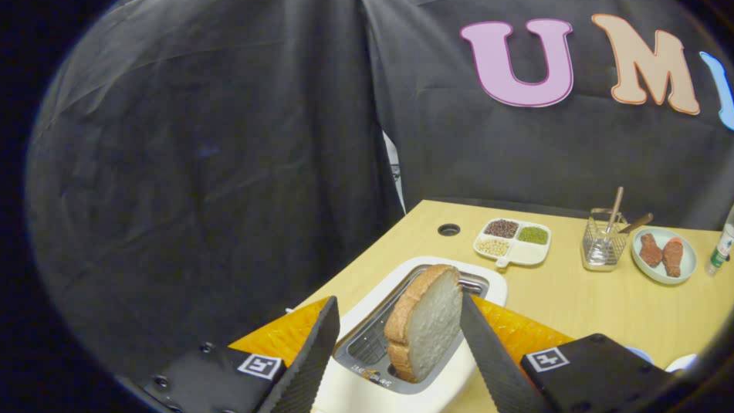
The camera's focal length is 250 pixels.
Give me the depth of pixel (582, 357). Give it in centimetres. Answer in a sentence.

Pixel (582, 357) appears at a camera distance of 4.5 cm.

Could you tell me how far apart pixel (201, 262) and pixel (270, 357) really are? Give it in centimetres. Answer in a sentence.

The 3D distance between pixel (201, 262) and pixel (270, 357) comes to 57.0 cm.

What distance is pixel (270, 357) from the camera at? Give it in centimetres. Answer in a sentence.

The distance from the camera to pixel (270, 357) comes out to 7.6 cm.

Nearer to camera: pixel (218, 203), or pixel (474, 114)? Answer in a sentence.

In the depth comparison of pixel (218, 203) and pixel (474, 114), the closer one is pixel (218, 203).

